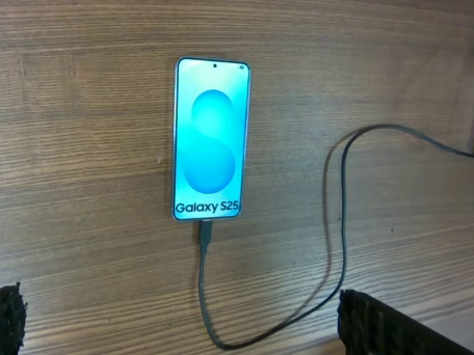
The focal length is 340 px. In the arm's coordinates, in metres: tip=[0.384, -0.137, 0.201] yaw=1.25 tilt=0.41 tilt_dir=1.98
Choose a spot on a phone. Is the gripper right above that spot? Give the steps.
Phone: pixel (213, 81)
Where the gripper would land: (111, 182)
Error right in the image ≈ 0.091 m
Error up in the image ≈ 0.089 m
Image right, in the arm's axes = (cos(yaw), sin(yaw)) = (cos(1.25), sin(1.25)) = (0.315, 0.949)
Image up, in the arm's axes = (-sin(yaw), cos(yaw)) = (-0.949, 0.315)
Move = error right * image right + error up * image up = 0.091 * (0.315, 0.949) + 0.089 * (-0.949, 0.315) = (-0.056, 0.114) m
New position = tip + move = (0.384, -0.137) + (-0.056, 0.114) = (0.328, -0.023) m
Length of the move = sqrt((-0.056)^2 + 0.114^2) = 0.127 m
Lined up (within 0.02 m)? 0.127 >= 0.02, so no
